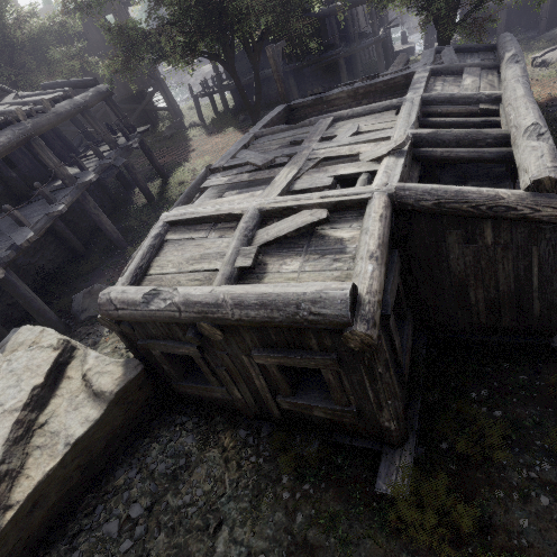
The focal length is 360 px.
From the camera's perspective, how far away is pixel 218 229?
6821 millimetres

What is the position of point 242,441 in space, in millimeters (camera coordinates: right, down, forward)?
(-645, 2966, 6604)

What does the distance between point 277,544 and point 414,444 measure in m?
2.47

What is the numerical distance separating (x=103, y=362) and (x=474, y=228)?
21.8ft

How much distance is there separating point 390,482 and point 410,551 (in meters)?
0.83

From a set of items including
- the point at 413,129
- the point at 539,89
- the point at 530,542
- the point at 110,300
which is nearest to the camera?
the point at 530,542

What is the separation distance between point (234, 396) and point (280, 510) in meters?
1.91

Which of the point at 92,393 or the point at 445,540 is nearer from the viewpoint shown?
the point at 445,540

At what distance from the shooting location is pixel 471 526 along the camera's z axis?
448 cm

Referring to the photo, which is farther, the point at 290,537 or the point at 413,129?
the point at 413,129

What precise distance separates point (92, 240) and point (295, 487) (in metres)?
14.3

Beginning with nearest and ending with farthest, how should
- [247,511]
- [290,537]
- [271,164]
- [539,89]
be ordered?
[290,537]
[247,511]
[271,164]
[539,89]

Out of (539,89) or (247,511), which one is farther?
(539,89)

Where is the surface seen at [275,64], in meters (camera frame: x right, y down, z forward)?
(-0.08, -8.23, 13.79)

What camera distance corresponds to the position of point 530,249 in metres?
5.11

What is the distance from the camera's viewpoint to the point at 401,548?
4.68m

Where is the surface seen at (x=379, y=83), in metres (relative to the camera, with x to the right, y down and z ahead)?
(3.01, -5.80, 10.49)

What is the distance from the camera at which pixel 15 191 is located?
13.4 m

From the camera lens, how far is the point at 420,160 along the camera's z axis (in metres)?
6.74

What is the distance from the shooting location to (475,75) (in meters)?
8.87

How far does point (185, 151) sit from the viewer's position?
24.0 meters

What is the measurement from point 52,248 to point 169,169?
9366 mm

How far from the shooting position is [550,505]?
450cm
